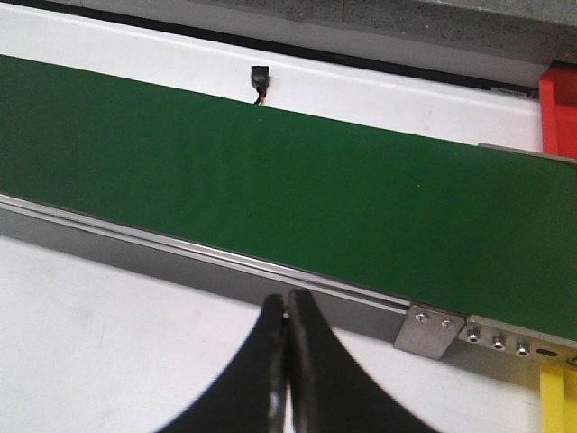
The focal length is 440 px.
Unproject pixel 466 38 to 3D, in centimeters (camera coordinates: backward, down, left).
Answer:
(-45.9, -17.2, -18.5)

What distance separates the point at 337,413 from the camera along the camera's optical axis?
64mm

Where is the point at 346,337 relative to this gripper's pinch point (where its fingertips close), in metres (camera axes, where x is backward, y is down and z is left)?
(-0.219, 0.067, -0.043)

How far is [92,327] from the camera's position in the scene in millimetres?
344

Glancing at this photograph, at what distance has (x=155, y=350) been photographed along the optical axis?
33.1 centimetres

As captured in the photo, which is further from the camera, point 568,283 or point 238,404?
point 568,283

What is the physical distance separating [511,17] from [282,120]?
0.248 metres

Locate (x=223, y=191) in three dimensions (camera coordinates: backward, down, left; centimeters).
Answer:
(-33.1, -1.1, 4.7)

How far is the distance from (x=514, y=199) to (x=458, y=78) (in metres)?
0.242

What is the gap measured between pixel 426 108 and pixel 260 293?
11.40 inches

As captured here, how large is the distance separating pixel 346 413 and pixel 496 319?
23.8cm

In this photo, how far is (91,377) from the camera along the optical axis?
0.320 meters

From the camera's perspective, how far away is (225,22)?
1.832 feet

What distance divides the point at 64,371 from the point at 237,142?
21.2cm

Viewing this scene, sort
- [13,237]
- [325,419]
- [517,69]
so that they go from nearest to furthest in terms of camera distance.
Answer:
[325,419] → [13,237] → [517,69]

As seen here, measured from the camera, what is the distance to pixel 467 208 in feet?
1.046

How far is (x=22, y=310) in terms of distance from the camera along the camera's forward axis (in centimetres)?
35.3

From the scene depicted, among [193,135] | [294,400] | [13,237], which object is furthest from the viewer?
[13,237]

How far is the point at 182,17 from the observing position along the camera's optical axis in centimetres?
57.5

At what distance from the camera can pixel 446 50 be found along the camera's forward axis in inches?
19.37

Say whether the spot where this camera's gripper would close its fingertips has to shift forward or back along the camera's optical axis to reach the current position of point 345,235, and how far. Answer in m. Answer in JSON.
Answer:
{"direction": "forward", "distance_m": 0.189}

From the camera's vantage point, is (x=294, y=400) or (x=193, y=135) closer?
(x=294, y=400)

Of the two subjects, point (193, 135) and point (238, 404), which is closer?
point (238, 404)

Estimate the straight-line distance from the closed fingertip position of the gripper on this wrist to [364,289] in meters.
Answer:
0.174

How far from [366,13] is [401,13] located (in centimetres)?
3.7

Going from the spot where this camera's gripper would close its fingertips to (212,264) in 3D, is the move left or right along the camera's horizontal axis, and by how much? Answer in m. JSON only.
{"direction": "left", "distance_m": 0.055}

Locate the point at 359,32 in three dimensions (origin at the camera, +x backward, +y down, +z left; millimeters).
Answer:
(-509, -198, -84)
